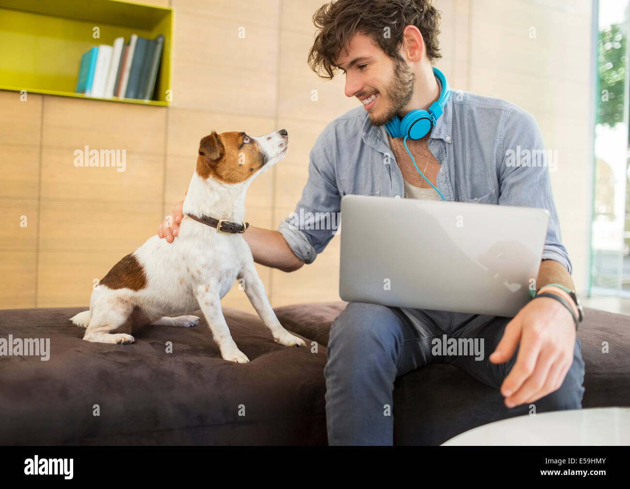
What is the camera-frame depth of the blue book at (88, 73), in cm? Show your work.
Edge pixels: (94, 46), (85, 94)
Physical size parallel to the image plane ~ 27.5 cm
Size in pixels = sqrt((94 - 85)**2 + (94 - 46)**2) = 49 px
Focal length ~ 530 px
Depth = focal length * physical size / size in pixels = 530 * 27.5 / 49 = 297.4 cm
